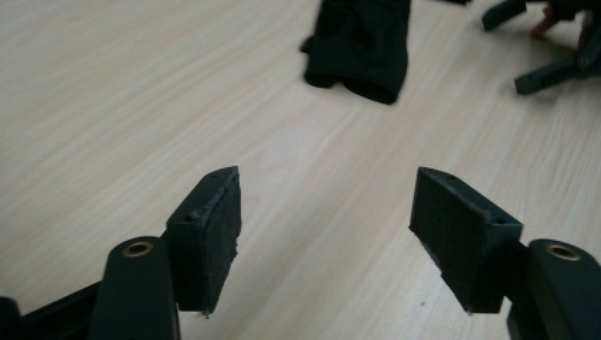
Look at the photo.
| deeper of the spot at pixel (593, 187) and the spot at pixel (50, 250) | the spot at pixel (593, 187) |
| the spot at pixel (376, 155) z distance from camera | 243 mm |
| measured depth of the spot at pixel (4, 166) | 206 mm |
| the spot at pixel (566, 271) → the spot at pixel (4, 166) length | 291 mm |
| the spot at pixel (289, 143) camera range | 239 mm |
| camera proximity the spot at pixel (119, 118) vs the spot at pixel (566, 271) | the spot at pixel (566, 271) |
